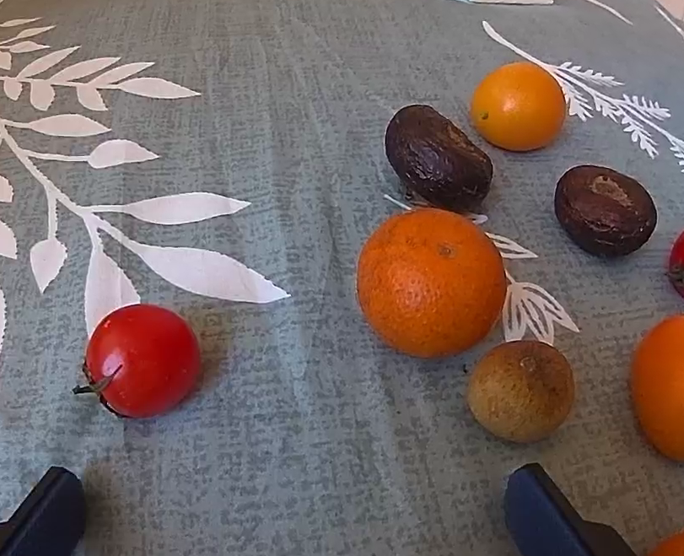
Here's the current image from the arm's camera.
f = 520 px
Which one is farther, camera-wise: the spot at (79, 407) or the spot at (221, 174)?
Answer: spot at (221, 174)
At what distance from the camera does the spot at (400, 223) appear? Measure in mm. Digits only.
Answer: 132
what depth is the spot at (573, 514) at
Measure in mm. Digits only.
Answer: 84
